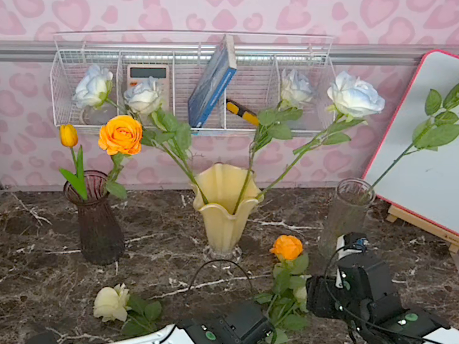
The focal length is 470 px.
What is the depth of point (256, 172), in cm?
95.2
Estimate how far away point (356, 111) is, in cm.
71.1
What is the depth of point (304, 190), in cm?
122.0
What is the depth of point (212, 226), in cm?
95.7
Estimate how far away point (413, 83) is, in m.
0.99
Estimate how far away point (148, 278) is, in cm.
105.8
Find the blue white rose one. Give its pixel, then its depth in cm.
(93, 90), 80.5 cm
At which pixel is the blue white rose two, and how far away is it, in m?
(295, 89), 0.838 m
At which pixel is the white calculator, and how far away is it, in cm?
(137, 73), 96.9 cm
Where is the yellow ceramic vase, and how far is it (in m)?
(227, 197), 0.993 m
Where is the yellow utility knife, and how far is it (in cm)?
(246, 116), 99.2 cm
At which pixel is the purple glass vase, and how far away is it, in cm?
(101, 234), 101.4 cm
